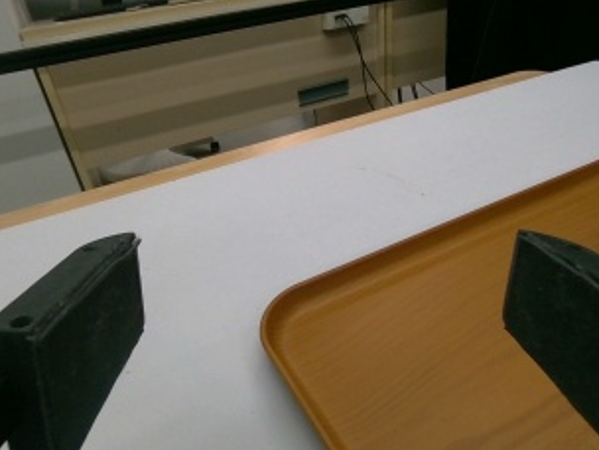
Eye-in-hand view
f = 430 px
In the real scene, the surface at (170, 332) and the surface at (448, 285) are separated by 15.3 cm, point to point.
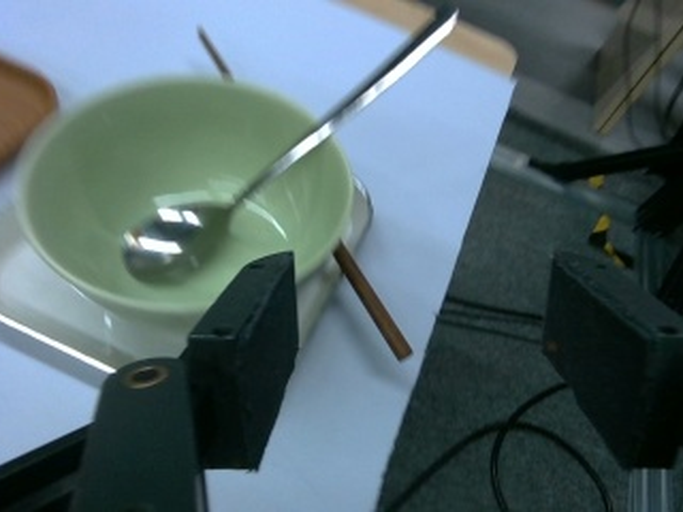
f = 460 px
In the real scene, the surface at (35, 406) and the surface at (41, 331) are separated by 2.9 cm, point to point.
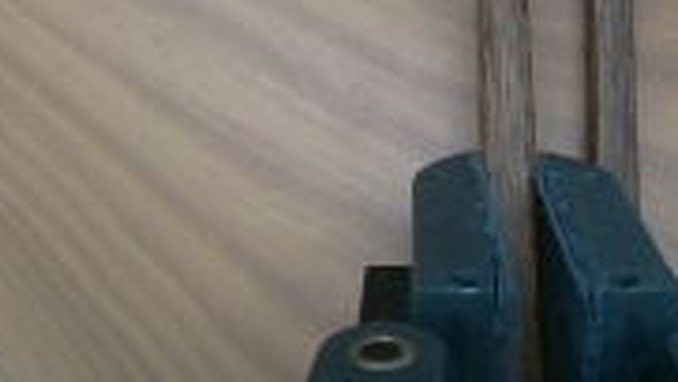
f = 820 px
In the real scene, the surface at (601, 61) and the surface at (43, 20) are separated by 8.7 cm, point to point.
